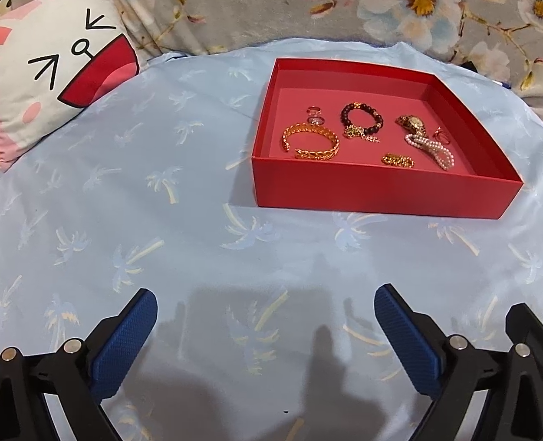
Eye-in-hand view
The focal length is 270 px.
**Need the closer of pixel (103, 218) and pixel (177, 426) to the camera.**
pixel (177, 426)

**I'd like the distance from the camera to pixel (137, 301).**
85 mm

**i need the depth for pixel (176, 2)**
382 mm

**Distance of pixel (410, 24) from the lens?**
367 mm

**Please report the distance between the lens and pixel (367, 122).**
294 mm

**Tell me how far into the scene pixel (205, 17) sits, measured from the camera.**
416 mm

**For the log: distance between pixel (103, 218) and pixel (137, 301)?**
167 mm

